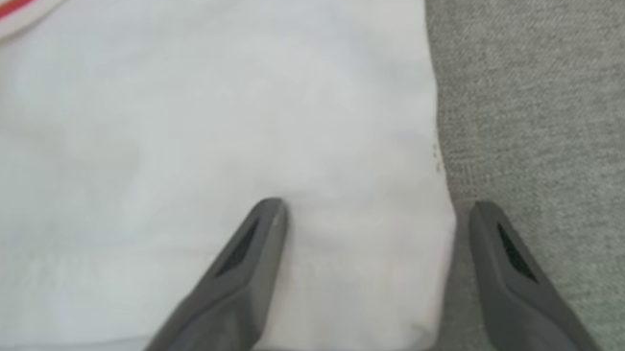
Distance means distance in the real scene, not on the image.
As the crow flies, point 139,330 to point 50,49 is 6 centimetres.
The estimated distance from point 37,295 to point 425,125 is 8 centimetres.
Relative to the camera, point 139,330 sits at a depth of 9 centimetres.
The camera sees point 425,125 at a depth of 9 centimetres.
